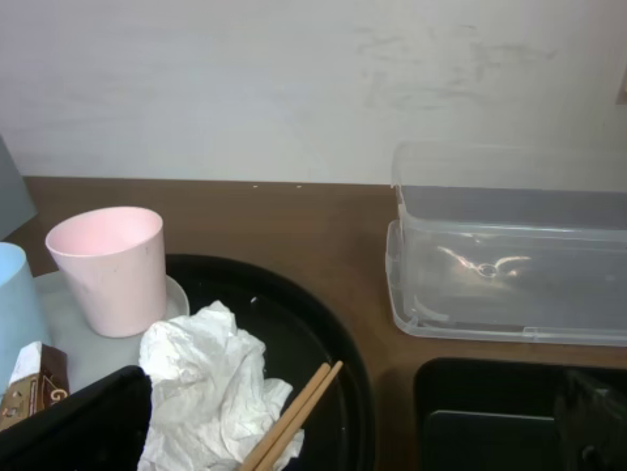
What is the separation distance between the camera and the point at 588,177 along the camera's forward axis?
42.9cm

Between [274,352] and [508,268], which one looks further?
[274,352]

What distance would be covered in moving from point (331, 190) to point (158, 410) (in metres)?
0.409

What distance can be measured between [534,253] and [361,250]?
0.672 ft

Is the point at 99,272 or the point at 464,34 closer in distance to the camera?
the point at 99,272

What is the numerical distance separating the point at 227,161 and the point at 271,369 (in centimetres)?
39.2

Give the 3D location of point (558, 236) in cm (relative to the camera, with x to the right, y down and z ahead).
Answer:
(16.8, 0.0, 27.7)

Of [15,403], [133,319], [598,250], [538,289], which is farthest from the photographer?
[133,319]

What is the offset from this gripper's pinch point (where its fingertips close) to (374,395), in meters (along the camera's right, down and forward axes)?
(0.032, 0.069, 0.178)

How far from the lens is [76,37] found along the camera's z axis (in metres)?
0.572

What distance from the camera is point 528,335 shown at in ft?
1.074

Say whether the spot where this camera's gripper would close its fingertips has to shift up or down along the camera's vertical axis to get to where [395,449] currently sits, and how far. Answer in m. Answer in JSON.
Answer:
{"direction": "down", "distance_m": 0.098}

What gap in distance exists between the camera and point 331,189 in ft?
2.005

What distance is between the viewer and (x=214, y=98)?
1.936 ft

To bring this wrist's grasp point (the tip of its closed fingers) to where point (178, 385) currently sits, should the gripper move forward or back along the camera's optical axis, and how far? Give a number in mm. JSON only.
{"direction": "forward", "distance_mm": 167}

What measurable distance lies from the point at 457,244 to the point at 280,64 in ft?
1.239

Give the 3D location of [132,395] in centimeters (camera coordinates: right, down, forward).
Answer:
(-3.8, 3.3, 9.2)

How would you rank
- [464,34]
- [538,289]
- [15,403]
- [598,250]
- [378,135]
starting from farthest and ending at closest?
[378,135]
[464,34]
[538,289]
[598,250]
[15,403]

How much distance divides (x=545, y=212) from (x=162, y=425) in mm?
431

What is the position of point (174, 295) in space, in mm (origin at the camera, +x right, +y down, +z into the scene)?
(-119, 51, 377)

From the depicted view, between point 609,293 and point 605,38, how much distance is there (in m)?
0.367

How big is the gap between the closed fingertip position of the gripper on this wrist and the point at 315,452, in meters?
0.187

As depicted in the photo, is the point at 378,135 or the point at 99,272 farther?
the point at 378,135

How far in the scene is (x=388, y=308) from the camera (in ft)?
1.237

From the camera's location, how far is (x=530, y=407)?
265 mm

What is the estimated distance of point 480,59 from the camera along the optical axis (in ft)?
1.715

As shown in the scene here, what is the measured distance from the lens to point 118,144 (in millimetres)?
641
